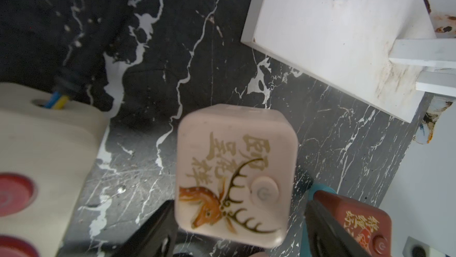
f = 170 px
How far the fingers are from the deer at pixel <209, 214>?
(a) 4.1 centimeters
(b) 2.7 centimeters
(b) 2.7 centimeters

